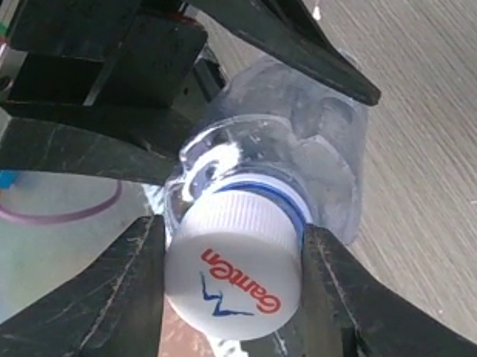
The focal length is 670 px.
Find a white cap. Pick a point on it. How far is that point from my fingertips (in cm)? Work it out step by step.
Where the fingertips would meet: at (232, 234), depth ≈ 14.9 cm
White cap: at (235, 248), depth ≈ 13.3 cm
Forward = object depth - fingertip depth = 13.3 - 14.9 = -1.6 cm
Right of the fingertips ≈ 0.1 cm
Down from the fingertips ≈ 0.1 cm
Distance = √(forward² + right² + down²) = √((-1.6)² + 0.1² + 0.1²) = 1.6 cm
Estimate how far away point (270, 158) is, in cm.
16.1
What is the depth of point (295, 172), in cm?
16.1
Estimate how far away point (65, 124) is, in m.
0.23
